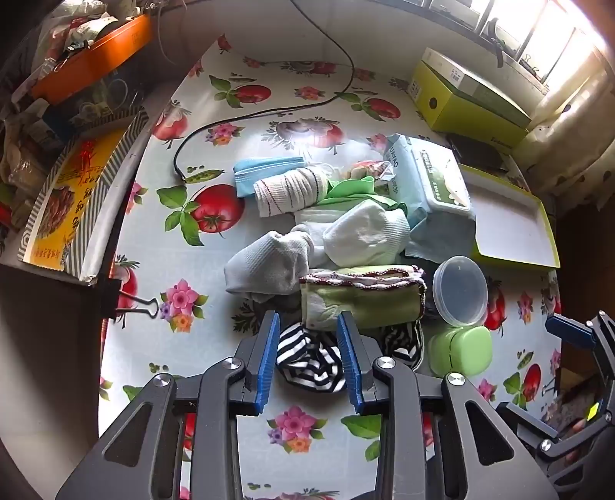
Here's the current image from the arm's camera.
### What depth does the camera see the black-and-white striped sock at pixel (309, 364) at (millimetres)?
It's 201 millimetres away.

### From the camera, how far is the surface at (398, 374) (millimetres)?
Approximately 71 millimetres.

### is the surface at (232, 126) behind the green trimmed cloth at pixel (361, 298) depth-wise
Yes

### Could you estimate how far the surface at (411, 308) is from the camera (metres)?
Roughly 0.200 metres.

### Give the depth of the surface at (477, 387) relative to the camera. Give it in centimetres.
21.3 centimetres or so.

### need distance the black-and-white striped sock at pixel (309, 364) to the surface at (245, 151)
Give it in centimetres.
Straight line: 27.6 centimetres.

